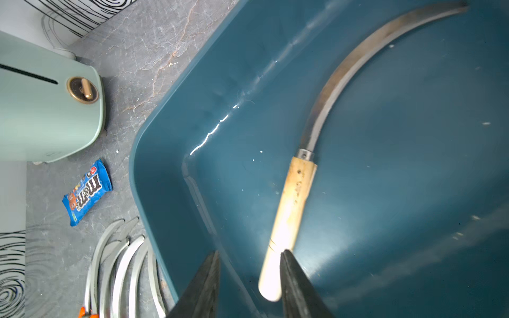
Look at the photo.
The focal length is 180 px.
[INFO] the pale wooden handle seen at (292, 209) distance from fingertips: 7.4 cm
[INFO] Wrist image vertical direction from the gripper axis for the shallow dark teal-blue plastic tray seen at (413, 165): Up
[INFO] approach-axis distance from the fingertips to the shallow dark teal-blue plastic tray seen at (413, 165): 6.6 cm
[INFO] the shallow dark teal-blue plastic tray seen at (413, 165) side-to-side offset from the fingertips: Right 13.2 cm
